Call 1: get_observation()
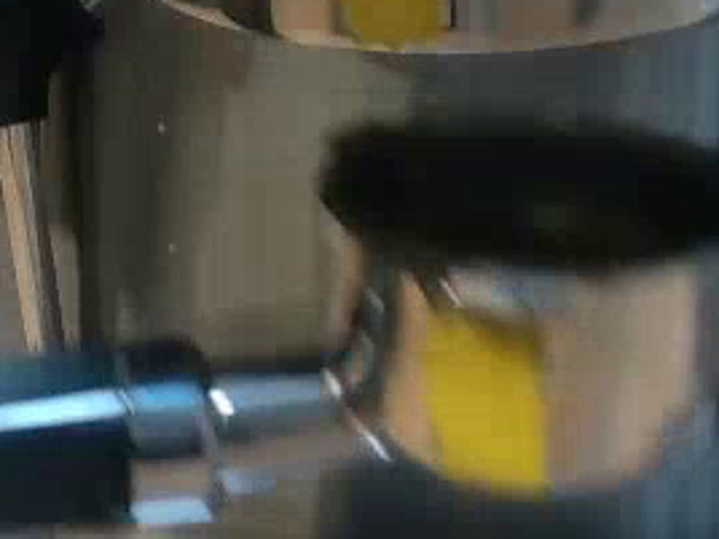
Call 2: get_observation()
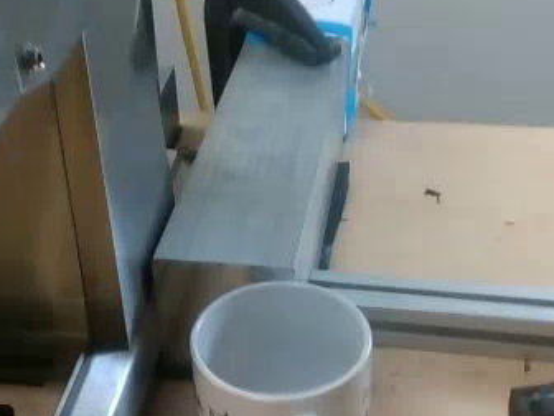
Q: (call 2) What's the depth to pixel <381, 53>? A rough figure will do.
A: 134 cm
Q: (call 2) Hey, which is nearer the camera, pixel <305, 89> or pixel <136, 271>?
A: pixel <136, 271>
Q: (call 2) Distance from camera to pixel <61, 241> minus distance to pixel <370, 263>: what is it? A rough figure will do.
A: -19 cm
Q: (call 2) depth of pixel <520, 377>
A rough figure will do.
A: 57 cm
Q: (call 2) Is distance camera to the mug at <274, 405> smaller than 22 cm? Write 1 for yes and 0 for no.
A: 0
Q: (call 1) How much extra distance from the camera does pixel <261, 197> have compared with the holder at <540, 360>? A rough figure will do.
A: 8 cm
